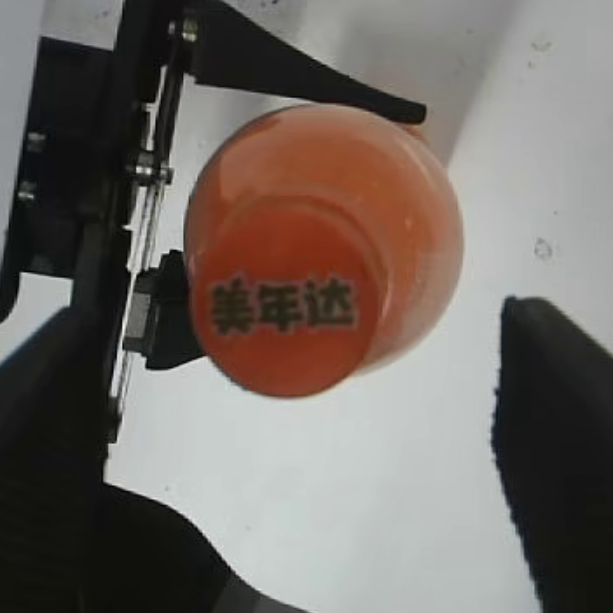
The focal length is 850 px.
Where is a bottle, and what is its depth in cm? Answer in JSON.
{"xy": [325, 222], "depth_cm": 13.0}
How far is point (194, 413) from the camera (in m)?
0.387
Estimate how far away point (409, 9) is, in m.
0.359
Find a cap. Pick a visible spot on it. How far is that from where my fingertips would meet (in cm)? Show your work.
Where the fingertips would meet: at (303, 371), depth ≈ 12.1 cm
Cap: at (285, 289), depth ≈ 12.8 cm
Forward = object depth − fingertip depth = 12.8 − 12.1 = 0.7 cm
Right of the fingertips ≈ -0.3 cm
Down from the fingertips ≈ -1.1 cm
Straight-line distance = √(forward² + right² + down²) = √(0.7² + (-0.3)² + (-1.1)²) = 1.3 cm
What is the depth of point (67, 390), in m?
0.102
